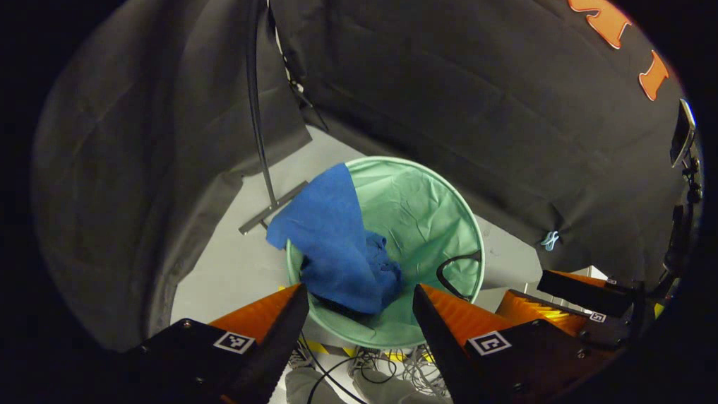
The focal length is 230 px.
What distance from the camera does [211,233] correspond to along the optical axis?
0.537 m

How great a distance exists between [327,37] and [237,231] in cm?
63.9

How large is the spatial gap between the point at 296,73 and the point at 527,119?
2.255 ft

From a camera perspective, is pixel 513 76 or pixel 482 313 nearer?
pixel 482 313

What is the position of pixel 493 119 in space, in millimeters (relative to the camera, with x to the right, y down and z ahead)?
(359, -246, 488)

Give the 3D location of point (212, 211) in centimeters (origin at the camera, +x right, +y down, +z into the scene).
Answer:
(-41.0, 3.7, 54.0)

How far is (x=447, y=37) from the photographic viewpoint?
34.5 cm

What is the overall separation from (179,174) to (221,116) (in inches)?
7.44

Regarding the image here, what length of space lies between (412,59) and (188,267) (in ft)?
2.775

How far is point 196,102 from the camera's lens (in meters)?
0.346

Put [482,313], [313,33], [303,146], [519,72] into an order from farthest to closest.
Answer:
[303,146] → [313,33] → [519,72] → [482,313]

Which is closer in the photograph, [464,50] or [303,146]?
[464,50]

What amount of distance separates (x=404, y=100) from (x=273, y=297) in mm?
601

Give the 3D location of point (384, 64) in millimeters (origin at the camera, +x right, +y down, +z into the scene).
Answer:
(63, -397, 475)

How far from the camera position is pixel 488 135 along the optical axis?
540 mm

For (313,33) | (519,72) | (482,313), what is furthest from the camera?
(313,33)

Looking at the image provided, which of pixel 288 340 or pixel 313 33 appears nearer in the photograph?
pixel 288 340

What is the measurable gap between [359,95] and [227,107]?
1.208 ft

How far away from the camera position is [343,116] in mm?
681

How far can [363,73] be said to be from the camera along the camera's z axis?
1.703ft

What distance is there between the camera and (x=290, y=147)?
2.222 feet

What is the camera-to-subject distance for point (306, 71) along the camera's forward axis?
1.823ft

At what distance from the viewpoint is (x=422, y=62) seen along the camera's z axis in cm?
43.4
